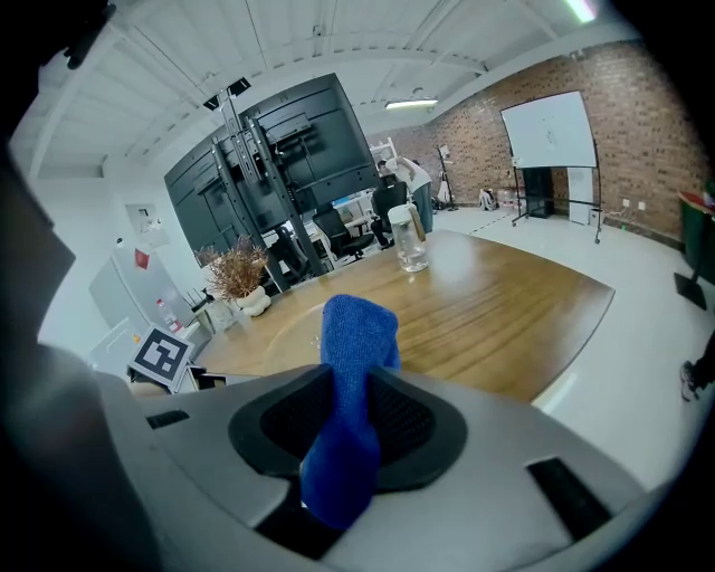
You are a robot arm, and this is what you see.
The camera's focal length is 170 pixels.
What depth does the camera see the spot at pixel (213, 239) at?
Depth: 0.78 m.
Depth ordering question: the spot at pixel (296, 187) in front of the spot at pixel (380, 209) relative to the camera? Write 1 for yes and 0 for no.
1
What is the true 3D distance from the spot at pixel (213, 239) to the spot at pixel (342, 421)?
Roughly 1.10 m in a straight line.
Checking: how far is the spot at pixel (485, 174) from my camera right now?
I'd estimate 2.64 m.
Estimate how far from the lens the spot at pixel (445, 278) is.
That's 0.34 m.
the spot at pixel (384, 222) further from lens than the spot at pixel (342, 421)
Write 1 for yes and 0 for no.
1
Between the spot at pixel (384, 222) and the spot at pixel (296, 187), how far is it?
I get 1.83 m.
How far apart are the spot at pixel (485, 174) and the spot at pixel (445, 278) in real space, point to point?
4.11 m or so.
